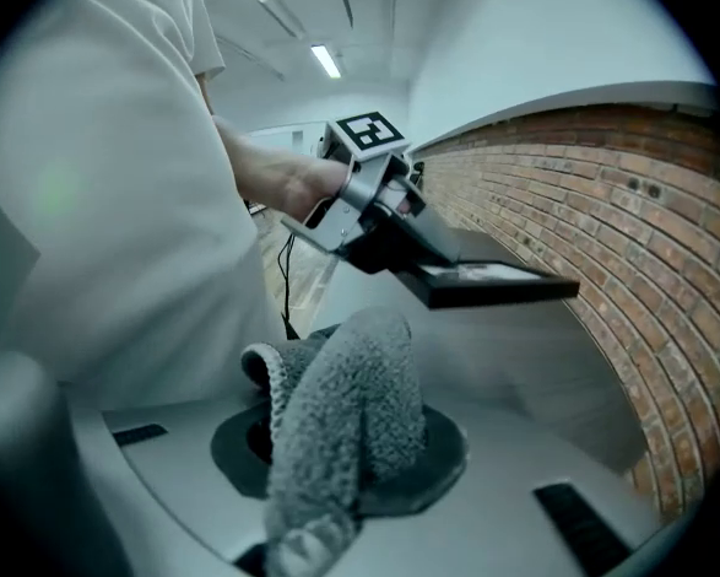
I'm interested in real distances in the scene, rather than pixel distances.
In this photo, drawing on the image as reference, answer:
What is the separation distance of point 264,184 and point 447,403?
1.254 feet

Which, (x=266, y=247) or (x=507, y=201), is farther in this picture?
(x=266, y=247)

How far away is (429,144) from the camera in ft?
7.125

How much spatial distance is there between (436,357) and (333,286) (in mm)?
306

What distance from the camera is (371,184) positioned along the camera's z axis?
0.147 m

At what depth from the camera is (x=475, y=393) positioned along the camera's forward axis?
263 mm

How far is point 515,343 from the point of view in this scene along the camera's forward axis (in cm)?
35.0

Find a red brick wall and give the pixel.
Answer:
(620,211)

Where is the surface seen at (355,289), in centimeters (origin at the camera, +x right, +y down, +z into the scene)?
(-1.3, 0.2, 49.0)

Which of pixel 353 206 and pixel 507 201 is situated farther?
pixel 507 201

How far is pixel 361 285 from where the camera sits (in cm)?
50.3

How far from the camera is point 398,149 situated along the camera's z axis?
15.3 cm

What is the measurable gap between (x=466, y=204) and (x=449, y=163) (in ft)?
2.383

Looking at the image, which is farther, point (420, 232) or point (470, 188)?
point (470, 188)

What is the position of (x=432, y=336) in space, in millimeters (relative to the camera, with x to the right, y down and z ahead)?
(149, 99, 365)

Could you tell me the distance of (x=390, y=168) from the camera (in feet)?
0.523

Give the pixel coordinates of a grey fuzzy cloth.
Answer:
(344, 408)

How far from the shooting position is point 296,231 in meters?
0.164

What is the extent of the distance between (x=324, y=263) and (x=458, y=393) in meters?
2.161
